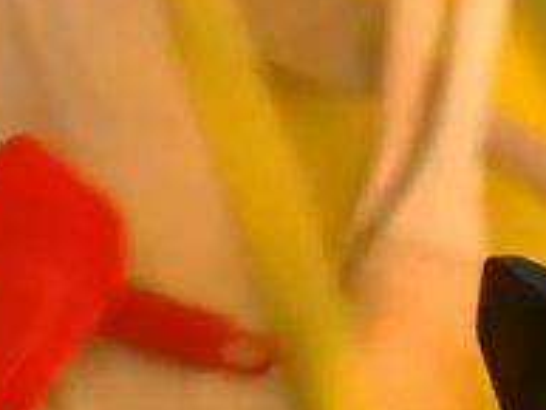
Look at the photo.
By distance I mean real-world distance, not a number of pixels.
The estimated distance from pixel (386,179) to pixel (281,312) is 6.2 cm.
Pixel (493,168) sits 39.1 cm from the camera.
Of pixel (493,306) and pixel (422,326), the one farther from the camera is pixel (422,326).
The depth of pixel (386,179) is 34.2 cm.
